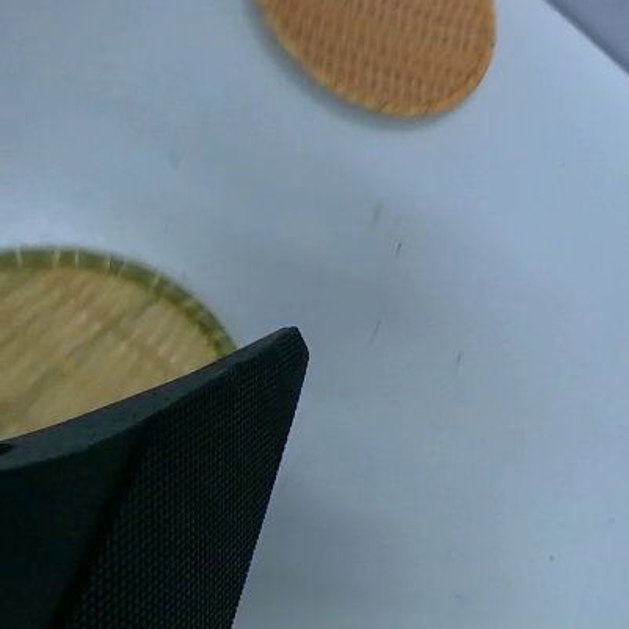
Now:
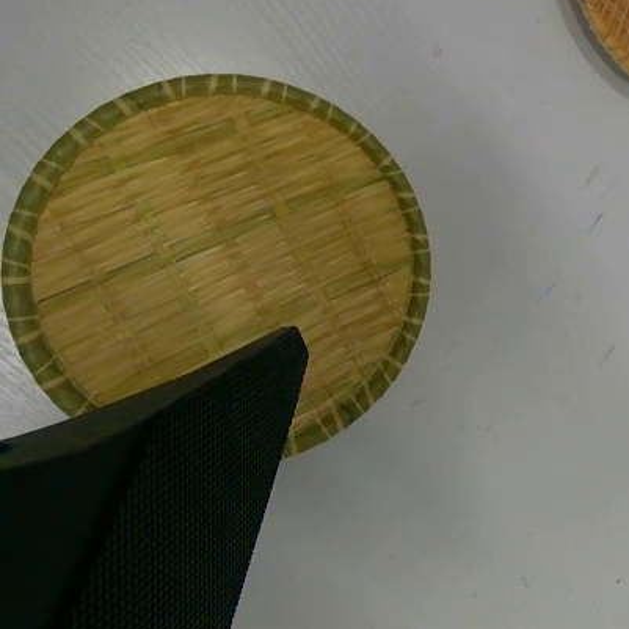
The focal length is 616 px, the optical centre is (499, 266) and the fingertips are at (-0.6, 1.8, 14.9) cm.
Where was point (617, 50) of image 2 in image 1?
[351, 94]
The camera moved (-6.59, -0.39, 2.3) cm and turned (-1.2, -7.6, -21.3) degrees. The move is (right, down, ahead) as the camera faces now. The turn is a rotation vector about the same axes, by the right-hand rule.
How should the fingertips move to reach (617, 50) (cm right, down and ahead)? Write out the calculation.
In image 1: (351, 94)
Lens distortion: small
Without the rotation = (351, 94) rotated by (1.2, 7.6, 21.3) degrees = (506, 56)
Disparity in x = 506 - 617 = -111 px
Pixels from centre = 506 - 499 = 7 px
Depth = (focal length * move right - pixels from centre * move ahead) / disparity = (616 * (-6.59) - 7 * 2.3) / (-111) = (-4059.44 - 16.1) / (-111) = -4075.54 / (-111) = 36.7 cm
Right of the camera = (x - centre x) * depth / focal length = (617 - 499) * 36.7 / 616 = 7.0 cm
Down from the camera = (y - centre y) * depth / focal length = (50 - 266) * 36.7 / 616 = -12.9 cm
Offset = (right, down, depth) - fingertips = (7.0, -12.9, 36.7) - (-0.6, 1.8, 14.9) = (7.6, -14.7, 21.8) cm
Would the fingertips close on that exact spot? no
